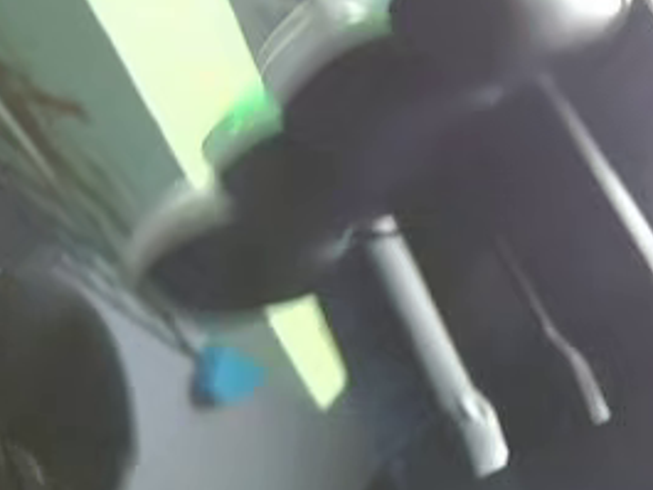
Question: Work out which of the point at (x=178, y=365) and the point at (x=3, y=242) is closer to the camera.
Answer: the point at (x=3, y=242)

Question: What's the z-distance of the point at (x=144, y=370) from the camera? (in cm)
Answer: 47.1 cm

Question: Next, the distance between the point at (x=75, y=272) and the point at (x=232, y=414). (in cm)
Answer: 17.4 cm

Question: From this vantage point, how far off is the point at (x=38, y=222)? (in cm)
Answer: 38.2 cm

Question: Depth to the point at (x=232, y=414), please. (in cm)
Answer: 54.5 cm

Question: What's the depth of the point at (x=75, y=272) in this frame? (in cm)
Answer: 41.2 cm

